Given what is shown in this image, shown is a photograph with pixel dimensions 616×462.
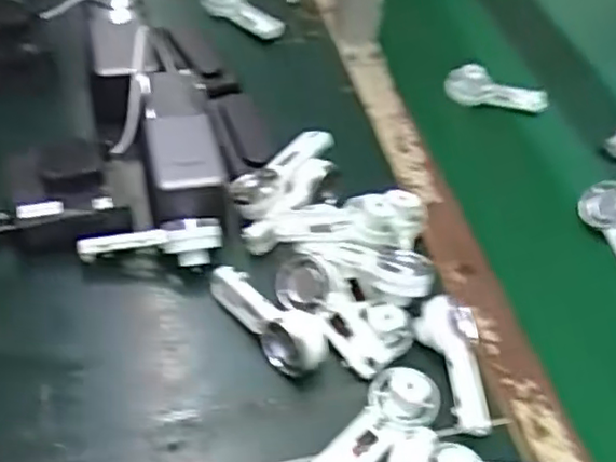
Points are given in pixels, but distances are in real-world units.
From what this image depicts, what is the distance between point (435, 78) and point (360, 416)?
0.55 metres

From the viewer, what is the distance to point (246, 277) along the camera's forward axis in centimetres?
48.4

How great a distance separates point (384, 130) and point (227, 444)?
330 mm

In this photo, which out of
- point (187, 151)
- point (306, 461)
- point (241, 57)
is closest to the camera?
point (306, 461)

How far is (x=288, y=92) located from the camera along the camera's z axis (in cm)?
68.6

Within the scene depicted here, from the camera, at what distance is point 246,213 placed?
1.737 feet

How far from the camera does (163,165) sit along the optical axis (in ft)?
1.68

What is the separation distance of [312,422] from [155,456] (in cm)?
9.6

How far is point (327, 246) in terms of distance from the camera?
1.636ft

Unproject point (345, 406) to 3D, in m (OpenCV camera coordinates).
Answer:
(0.024, 0.111, 0.451)

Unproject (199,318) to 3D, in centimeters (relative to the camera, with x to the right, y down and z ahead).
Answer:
(-7.4, 6.0, 48.5)

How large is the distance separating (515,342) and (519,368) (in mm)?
21

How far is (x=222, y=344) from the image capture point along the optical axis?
475 millimetres

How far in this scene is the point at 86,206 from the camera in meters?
0.50

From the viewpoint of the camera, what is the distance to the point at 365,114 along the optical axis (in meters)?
0.65

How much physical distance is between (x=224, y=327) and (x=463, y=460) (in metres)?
0.18

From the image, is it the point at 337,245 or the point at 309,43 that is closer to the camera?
the point at 337,245

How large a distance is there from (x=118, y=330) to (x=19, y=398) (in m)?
0.07

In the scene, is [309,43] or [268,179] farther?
[309,43]

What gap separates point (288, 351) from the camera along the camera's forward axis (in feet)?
1.49

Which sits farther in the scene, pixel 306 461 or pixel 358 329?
pixel 358 329

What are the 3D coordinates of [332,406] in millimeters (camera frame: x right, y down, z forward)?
(16, 111, 452)

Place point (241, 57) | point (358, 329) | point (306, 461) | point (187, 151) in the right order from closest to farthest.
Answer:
point (306, 461), point (358, 329), point (187, 151), point (241, 57)
